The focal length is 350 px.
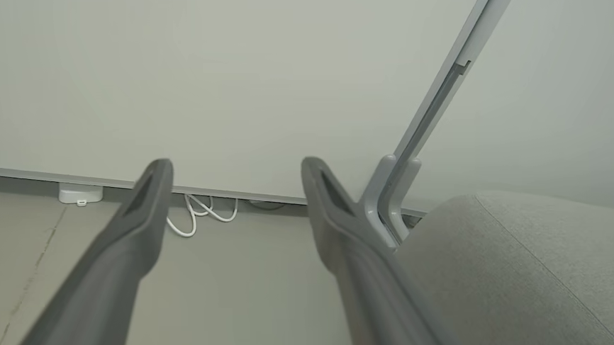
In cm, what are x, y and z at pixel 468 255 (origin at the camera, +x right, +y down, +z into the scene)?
(24.5, 12.6, 58.8)

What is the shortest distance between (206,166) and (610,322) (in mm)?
676

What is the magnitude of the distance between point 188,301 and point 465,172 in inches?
31.59

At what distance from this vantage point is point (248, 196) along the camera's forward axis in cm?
85.5

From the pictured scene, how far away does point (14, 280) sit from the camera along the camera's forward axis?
0.531 metres

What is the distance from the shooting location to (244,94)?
2.268 ft

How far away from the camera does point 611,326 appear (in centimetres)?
44.3

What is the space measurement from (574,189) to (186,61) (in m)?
1.249

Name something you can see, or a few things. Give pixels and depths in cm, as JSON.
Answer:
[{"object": "seat", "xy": [561, 289], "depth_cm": 48.9}]

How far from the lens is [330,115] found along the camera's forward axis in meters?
0.788

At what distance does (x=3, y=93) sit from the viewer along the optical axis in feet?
1.754

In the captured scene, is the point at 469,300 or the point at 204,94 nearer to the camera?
the point at 469,300

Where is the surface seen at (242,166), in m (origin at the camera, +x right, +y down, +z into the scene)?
(-0.147, -0.014, 0.795)

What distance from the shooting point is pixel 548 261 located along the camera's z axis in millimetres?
522

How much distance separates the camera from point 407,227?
1054mm

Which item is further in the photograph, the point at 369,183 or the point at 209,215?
the point at 369,183

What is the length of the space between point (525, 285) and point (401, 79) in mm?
457

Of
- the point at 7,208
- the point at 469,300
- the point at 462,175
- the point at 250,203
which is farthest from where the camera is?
the point at 462,175
